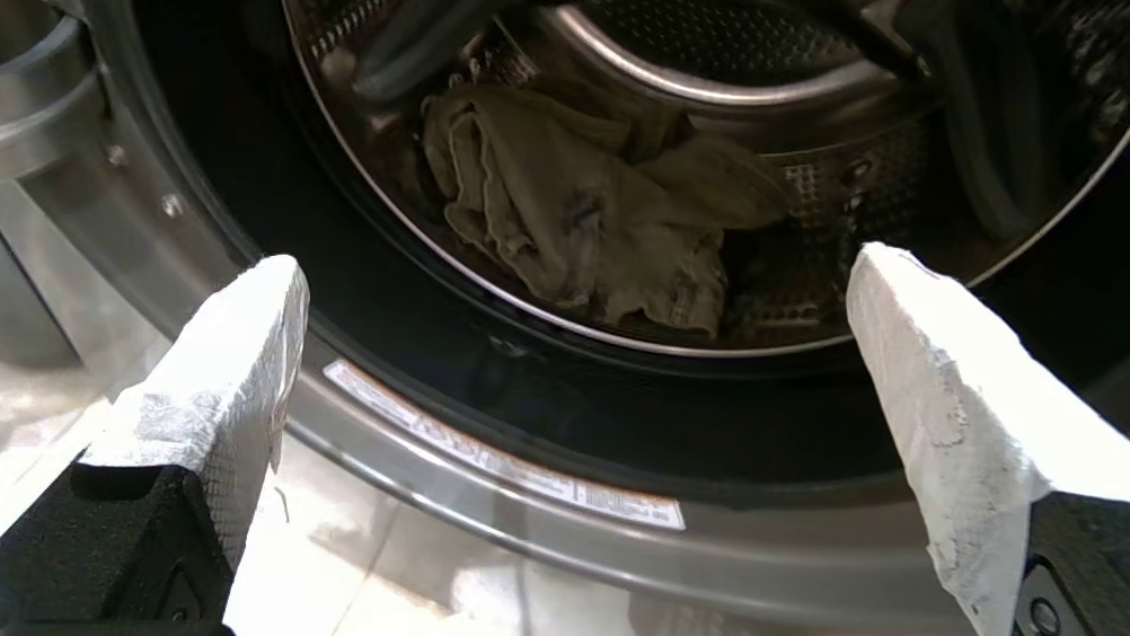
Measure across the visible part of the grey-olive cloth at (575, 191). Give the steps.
Actual size: about 25.2 cm
Edges: (425, 133), (720, 247)
Size in the image = sqrt((720 - 425)^2 + (247 - 133)^2) = 316 px
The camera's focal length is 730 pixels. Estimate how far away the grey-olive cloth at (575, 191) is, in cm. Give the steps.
Distance from the camera = focal length * actual size / size in the image = 730 * 25.2 / 316 = 58.2 cm
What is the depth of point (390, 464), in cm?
44.9
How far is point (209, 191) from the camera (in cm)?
32.9
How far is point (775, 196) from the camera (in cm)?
60.8
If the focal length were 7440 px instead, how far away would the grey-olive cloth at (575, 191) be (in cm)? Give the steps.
Distance from the camera = focal length * actual size / size in the image = 7440 * 25.2 / 316 = 593.3 cm
